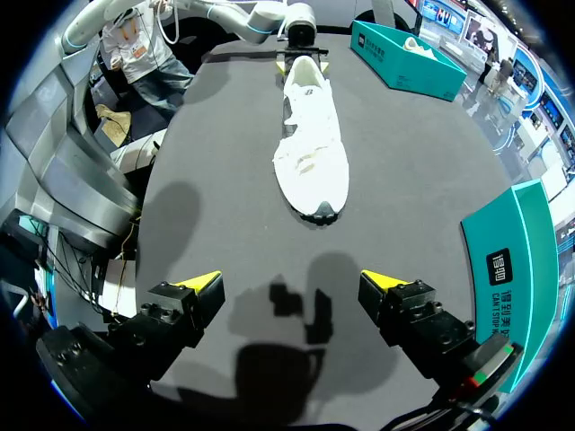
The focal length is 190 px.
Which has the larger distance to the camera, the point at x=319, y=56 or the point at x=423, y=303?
Looks like the point at x=319, y=56.
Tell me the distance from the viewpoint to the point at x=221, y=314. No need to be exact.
Approximately 22 cm.
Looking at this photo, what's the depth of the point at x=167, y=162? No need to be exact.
The camera is 34 cm from the point at x=167, y=162.
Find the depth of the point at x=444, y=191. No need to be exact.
It's 28 cm away.
